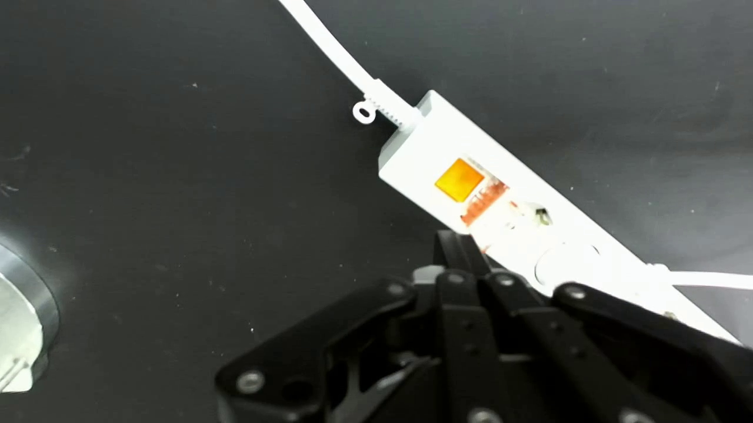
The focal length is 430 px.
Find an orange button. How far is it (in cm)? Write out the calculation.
Pixel: (459, 179)
Opposite edges: (447, 195), (471, 166)
Size in pixels = √((471 - 447)² + (195 - 166)²) = 38 px
Actual size ≈ 2.1 cm
Distance from the camera = focal length × actual size / size in pixels = 430 × 2.1 / 38 = 23.8 cm
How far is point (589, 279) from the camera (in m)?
0.266
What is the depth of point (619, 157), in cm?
26.6
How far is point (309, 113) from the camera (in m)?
0.261
